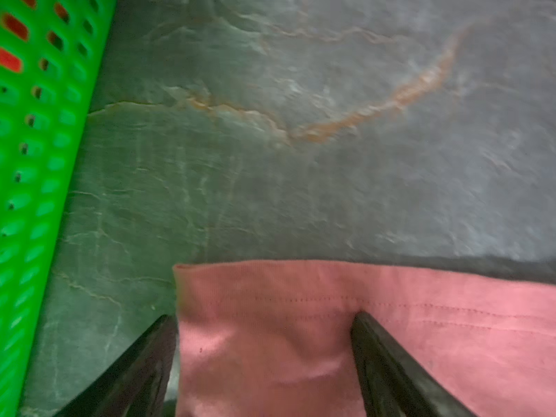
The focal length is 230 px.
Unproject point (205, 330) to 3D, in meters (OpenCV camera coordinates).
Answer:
(-0.030, 0.048, 0.097)

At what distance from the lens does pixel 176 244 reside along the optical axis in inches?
3.78

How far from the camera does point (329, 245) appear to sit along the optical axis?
10.0cm

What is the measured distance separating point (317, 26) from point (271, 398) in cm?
14.7

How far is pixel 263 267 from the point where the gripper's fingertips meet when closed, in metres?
0.025

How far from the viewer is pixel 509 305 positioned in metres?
0.104

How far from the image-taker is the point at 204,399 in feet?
0.324

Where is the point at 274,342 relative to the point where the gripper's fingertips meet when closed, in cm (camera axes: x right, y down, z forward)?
(0.5, 0.4, 0.4)

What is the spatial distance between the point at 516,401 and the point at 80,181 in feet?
0.660

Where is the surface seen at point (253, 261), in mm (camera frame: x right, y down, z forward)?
(-11, 21, 98)

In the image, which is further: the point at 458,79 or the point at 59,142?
the point at 458,79

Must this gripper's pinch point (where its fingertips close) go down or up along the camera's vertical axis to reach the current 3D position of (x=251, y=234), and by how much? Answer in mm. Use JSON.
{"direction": "up", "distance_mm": 38}

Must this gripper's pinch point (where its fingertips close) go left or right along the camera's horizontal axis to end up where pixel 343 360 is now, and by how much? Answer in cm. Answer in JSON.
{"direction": "right", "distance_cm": 3.4}

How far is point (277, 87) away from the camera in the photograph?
9.6cm

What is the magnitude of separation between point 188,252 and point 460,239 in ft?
0.373

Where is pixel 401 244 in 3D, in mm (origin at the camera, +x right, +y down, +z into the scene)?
(51, 14, 101)

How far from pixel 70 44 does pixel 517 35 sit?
17.2 centimetres

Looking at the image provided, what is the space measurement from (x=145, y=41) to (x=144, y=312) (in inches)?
4.21

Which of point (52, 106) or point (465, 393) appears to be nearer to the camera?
point (52, 106)

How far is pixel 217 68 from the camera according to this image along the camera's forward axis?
95 mm

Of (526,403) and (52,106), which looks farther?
(526,403)

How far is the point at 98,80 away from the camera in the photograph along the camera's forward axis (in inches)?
3.59

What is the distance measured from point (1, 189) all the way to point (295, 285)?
10.2cm

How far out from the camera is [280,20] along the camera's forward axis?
9.5 cm

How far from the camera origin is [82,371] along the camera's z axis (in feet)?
0.314
